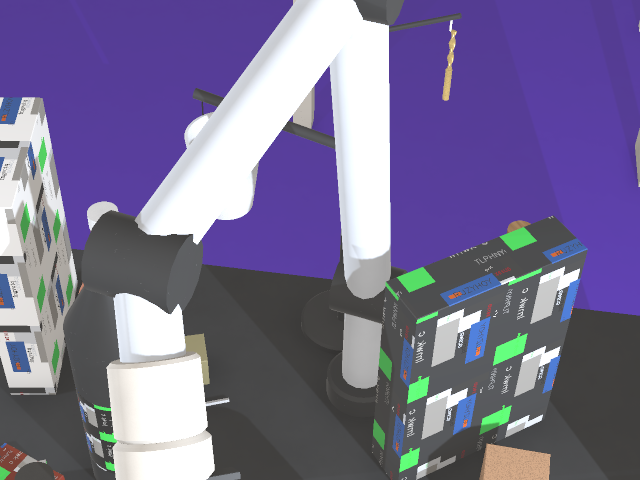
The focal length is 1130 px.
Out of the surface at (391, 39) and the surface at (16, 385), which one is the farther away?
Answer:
The surface at (391, 39) lies farther out.
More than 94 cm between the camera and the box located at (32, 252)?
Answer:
Yes
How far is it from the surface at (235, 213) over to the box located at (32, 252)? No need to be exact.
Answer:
Somewhere around 22 cm.
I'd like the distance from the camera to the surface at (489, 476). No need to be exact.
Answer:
Somewhere near 115 cm.
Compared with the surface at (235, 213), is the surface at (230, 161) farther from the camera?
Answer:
No
